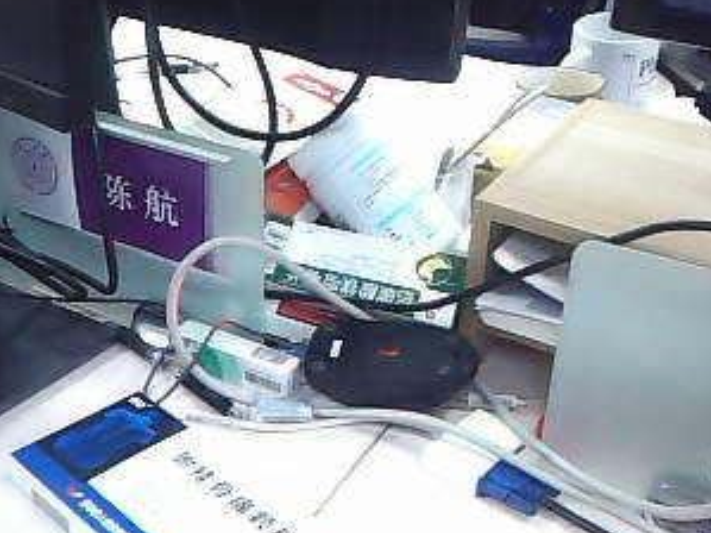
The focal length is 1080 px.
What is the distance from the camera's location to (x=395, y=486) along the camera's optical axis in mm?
648

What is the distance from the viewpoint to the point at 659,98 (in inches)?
45.39

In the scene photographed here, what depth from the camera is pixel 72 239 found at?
0.754 metres

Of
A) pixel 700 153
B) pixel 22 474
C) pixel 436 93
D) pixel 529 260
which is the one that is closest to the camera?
pixel 22 474

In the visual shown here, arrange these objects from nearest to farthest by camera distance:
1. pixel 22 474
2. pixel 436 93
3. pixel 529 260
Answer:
pixel 22 474 < pixel 529 260 < pixel 436 93

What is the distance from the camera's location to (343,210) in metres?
0.769

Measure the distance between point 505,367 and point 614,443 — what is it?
108 millimetres

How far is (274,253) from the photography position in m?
0.706

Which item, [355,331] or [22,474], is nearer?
[22,474]

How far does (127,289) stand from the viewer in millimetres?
759

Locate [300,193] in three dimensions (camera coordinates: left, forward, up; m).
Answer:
(0.040, 0.788, 0.053)

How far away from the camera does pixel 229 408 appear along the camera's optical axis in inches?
27.44

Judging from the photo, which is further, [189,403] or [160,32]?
[160,32]

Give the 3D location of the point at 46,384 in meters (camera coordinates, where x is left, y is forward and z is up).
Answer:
(0.207, 0.710, -0.079)

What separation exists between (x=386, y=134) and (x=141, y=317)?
0.216 m

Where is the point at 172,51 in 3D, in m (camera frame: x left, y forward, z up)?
(0.145, 0.859, 0.170)

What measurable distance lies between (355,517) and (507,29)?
1.507m

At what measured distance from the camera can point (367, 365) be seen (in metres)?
0.689

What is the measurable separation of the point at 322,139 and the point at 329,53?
0.194 ft

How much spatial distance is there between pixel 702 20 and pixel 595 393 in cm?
24.0

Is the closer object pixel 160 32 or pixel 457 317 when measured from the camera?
pixel 457 317

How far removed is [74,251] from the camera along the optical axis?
0.759 meters

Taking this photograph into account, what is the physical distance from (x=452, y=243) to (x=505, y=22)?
4.365 feet
